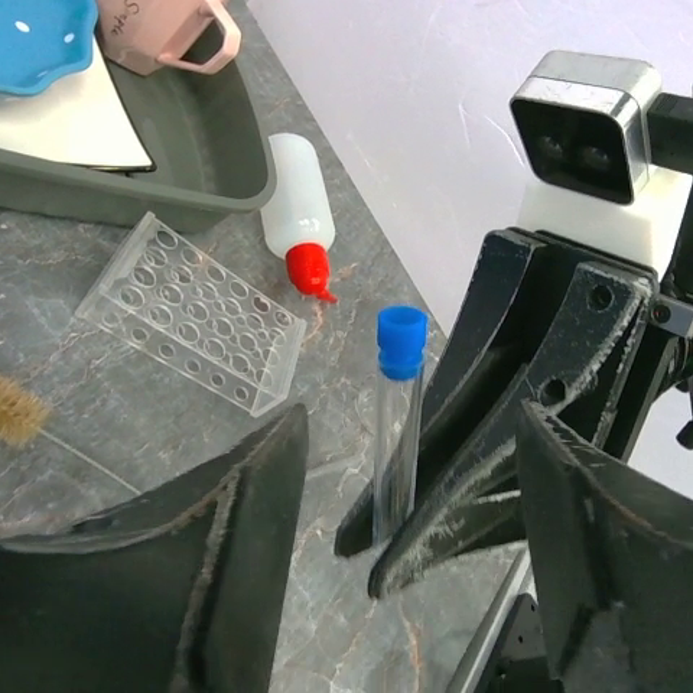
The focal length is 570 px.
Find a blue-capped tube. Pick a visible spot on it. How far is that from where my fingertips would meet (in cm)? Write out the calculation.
Where the fingertips would meet: at (411, 419), depth ~ 14.9 cm
Blue-capped tube: at (402, 325), depth ~ 13.9 cm
Ahead = object depth - fingertip depth = 13.9 - 14.9 = -1.0 cm
Right of the fingertips ~ -0.2 cm
Down from the fingertips ~ -2.4 cm
Total distance = sqrt(ahead**2 + right**2 + down**2) = sqrt((-1.0)**2 + (-0.2)**2 + (-2.4)**2) = 2.6 cm
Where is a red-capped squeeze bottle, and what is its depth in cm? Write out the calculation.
Position in the image: (299, 227)
Edge pixels: (263, 218), (331, 216)
Apparent size = sqrt((331 - 263)**2 + (218 - 216)**2) = 68 px
Physical size ~ 5.6 cm
Depth = focal length * physical size / apparent size = 570 * 5.6 / 68 = 46.9 cm
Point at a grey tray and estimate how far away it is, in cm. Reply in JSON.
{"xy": [197, 123], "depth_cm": 48.1}
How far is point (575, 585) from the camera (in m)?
0.092
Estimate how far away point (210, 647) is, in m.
0.078
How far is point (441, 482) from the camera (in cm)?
17.4
